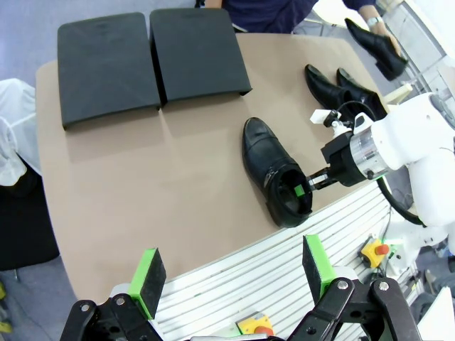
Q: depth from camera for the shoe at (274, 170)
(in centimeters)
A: 52.6
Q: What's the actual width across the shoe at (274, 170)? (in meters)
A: 0.098
